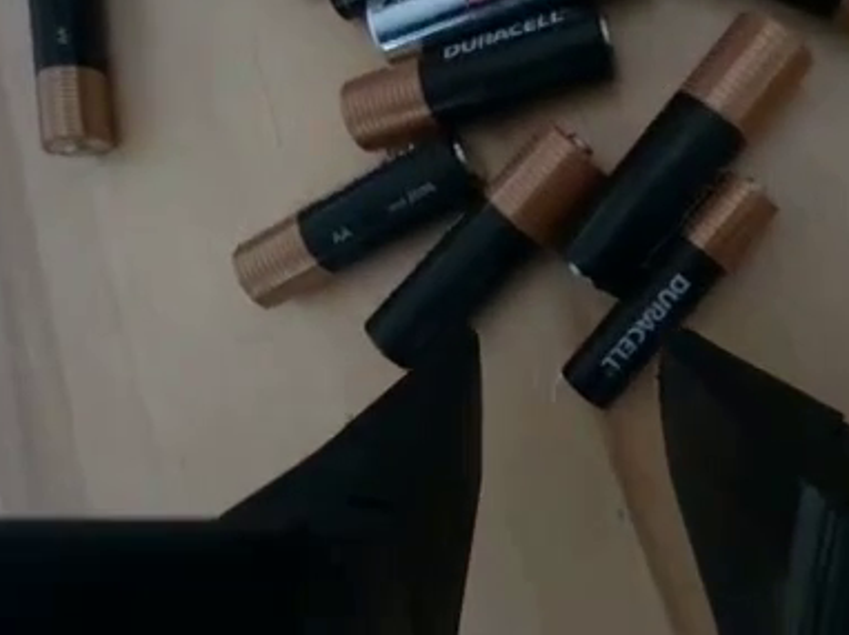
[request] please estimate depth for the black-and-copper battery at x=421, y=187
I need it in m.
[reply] 0.127 meters
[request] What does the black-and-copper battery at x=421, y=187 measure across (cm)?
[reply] 1.3 centimeters
